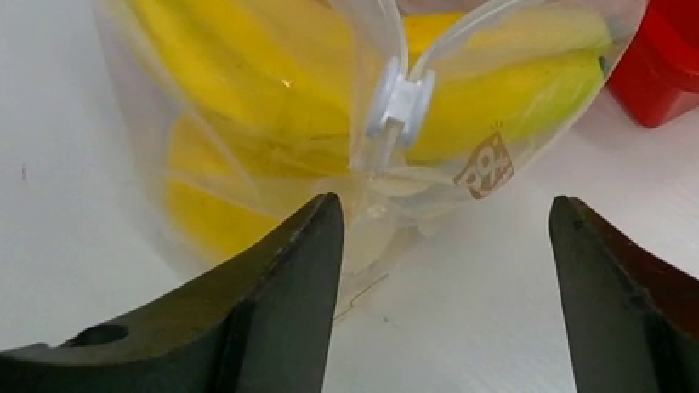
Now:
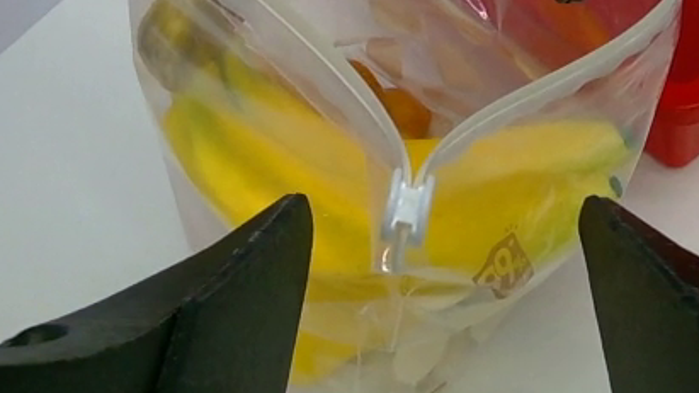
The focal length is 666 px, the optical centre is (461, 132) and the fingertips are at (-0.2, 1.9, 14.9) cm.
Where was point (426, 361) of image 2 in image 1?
[371, 250]
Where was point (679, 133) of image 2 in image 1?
[667, 96]
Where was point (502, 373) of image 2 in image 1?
[444, 282]
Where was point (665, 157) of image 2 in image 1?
[640, 114]
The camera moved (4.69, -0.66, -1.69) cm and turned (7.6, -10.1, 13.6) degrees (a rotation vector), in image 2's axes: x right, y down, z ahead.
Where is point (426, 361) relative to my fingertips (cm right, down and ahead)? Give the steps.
In image 1: (371, 250)
Lens distortion: small
Without the rotation = (371, 250) rotated by (-7.6, 10.1, -13.6) degrees = (529, 347)
Shift in x = 529 − 426 = 103 px
Pixels from centre = 529 − 461 = 68 px
Depth = (focal length × move right − pixels from centre × move ahead) / shift = (666 × 4.69 − 68 × (-1.69)) / 103 = (3123.54 − (-114.92)) / 103 = 3238.46 / 103 = 31.4 cm
Right of the camera = (x − centre x) × depth / focal length = (426 − 461) × 31.4 / 666 = -1.7 cm
Down from the camera = (y − centre y) × depth / focal length = (361 − 132) × 31.4 / 666 = 10.8 cm
From the fingertips = (right, down, depth) − fingertips = (-1.7, 10.8, 31.4) − (-0.2, 1.9, 14.9) = (-1.5, 8.9, 16.5) cm
Between the fingers? no
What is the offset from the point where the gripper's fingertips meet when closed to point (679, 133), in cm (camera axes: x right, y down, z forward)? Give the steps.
In image 1: (667, 96)
Lens distortion: small
Without the rotation = (667, 96) rotated by (-7.6, 10.1, -13.6) degrees = (798, 119)
Shift in x = 798 − 679 = 119 px
Pixels from centre = 798 − 461 = 337 px
Depth = (focal length × move right − pixels from centre × move ahead) / shift = (666 × 4.69 − 337 × (-1.69)) / 119 = (3123.54 − (-569.53)) / 119 = 3693.07 / 119 = 31.0 cm
Right of the camera = (x − centre x) × depth / focal length = (679 − 461) × 31.0 / 666 = 10.1 cm
Down from the camera = (y − centre y) × depth / focal length = (133 − 132) × 31.0 / 666 = 0.0 cm
From the fingertips = (right, down, depth) − fingertips = (10.1, 0.0, 31.0) − (-0.2, 1.9, 14.9) = (10.3, -1.9, 16.1) cm
Between the fingers? no
